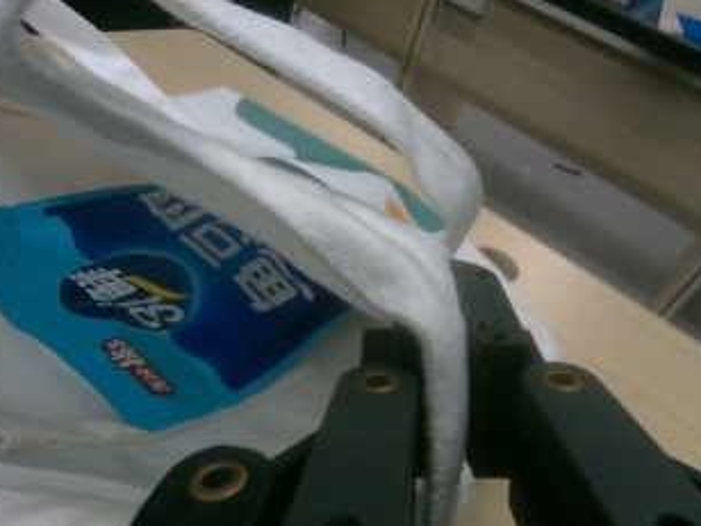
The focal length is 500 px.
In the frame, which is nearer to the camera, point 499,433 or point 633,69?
point 499,433

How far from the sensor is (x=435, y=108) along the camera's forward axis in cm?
189.0

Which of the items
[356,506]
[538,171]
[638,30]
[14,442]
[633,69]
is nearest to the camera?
[356,506]

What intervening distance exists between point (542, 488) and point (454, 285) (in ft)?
0.13

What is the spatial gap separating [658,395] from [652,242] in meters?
1.87

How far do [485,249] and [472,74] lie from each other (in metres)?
1.32

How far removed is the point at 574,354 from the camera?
1.284 feet

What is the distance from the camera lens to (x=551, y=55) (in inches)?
55.71

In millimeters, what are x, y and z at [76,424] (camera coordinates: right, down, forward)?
(-137, 81, 259)

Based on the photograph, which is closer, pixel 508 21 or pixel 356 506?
pixel 356 506

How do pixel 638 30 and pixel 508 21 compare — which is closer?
pixel 638 30

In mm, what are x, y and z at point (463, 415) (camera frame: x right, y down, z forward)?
(18, 25, 79)

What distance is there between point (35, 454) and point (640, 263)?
6.572ft

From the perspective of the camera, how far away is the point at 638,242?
1916 millimetres

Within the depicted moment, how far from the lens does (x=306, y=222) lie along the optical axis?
9.5 centimetres

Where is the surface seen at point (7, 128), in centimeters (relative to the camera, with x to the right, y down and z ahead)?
(-28.0, -11.0, 42.9)

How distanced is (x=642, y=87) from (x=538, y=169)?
0.89m

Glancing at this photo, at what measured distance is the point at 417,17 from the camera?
161.4 cm

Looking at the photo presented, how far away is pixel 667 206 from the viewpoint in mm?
1379

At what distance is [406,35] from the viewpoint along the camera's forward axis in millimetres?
1676

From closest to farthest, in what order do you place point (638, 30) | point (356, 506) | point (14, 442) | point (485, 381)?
point (356, 506), point (485, 381), point (14, 442), point (638, 30)

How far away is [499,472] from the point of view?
78mm
